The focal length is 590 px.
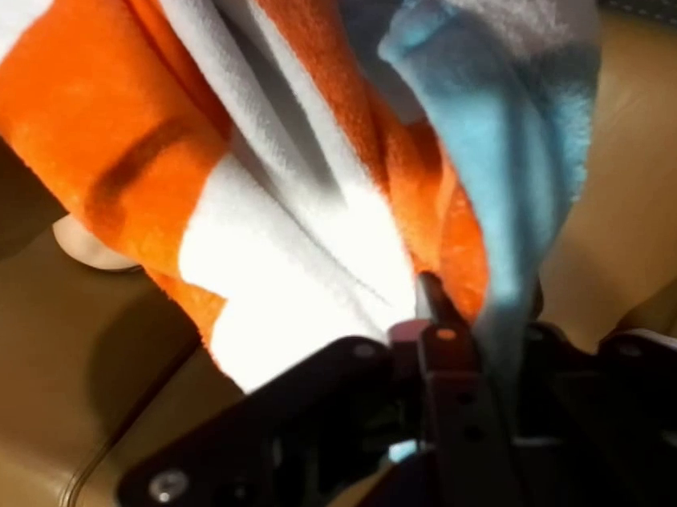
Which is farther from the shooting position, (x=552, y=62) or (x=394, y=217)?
(x=394, y=217)

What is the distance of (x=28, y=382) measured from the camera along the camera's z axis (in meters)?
0.735

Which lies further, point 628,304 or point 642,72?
point 628,304

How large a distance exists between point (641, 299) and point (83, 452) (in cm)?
72.1

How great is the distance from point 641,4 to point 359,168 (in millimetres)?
1144

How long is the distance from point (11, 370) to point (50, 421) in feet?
0.318

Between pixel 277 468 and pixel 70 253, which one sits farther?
pixel 70 253

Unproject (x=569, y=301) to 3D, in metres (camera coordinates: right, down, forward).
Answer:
(0.315, 0.066, 0.796)

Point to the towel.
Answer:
[109, 137]

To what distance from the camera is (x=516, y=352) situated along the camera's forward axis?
0.123 metres

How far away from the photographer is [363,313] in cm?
17.7

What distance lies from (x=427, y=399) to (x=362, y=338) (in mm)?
27

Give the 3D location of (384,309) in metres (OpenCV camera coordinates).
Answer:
(0.014, 0.017, 0.177)

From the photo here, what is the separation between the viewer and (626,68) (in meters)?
0.701

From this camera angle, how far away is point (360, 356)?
0.387 ft

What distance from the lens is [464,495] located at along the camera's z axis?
0.074m

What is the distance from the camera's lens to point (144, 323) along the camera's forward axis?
83.0 cm

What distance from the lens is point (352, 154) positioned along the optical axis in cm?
16.9
